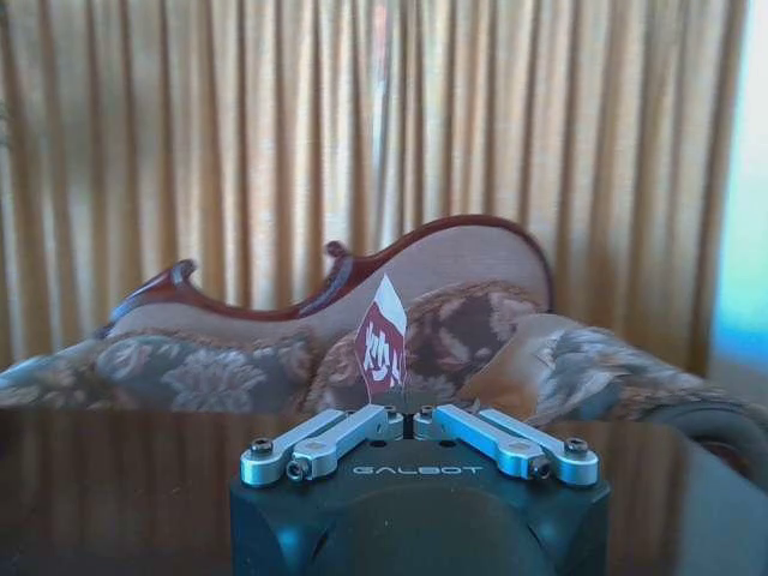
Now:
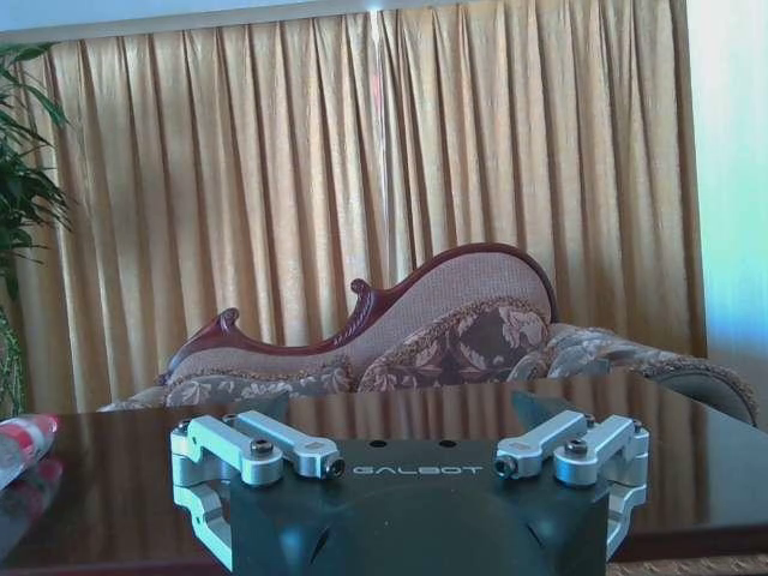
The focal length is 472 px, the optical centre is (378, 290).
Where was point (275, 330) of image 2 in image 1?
[241, 287]
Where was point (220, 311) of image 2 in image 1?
[177, 261]
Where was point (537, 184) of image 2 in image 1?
[548, 154]
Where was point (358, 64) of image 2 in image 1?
out of view
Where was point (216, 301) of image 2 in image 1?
[177, 248]
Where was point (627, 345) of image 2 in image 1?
[636, 356]
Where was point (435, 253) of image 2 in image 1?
[425, 221]
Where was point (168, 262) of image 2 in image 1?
[126, 198]
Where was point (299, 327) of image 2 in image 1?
[268, 287]
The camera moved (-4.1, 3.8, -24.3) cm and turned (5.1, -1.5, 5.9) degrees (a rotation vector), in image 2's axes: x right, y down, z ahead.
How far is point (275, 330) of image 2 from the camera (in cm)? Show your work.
Match in image 1: (241, 287)
Lens distortion: small
Without the rotation = (241, 287) rotated by (-5.1, 1.5, -5.9) degrees = (256, 342)
Parallax in x = 256 - 275 = -19 px
Pixels from centre = 256 - 378 = -122 px
Depth = (focal length * move right - pixels from centre * move ahead) / parallax = (472 * (-4.1) - (-122) * (-24.3)) / (-19) = (-1935.2 - 2964.6) / (-19) = -4899.8 / (-19) = 257.9 cm
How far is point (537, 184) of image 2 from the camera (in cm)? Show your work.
Match in image 1: (548, 154)
Lens distortion: small
Without the rotation = (548, 154) rotated by (-5.1, 1.5, -5.9) degrees = (545, 180)
Parallax in x = 545 - 537 = 8 px, too small to triangulate
Depth by eye: about 249.7 cm
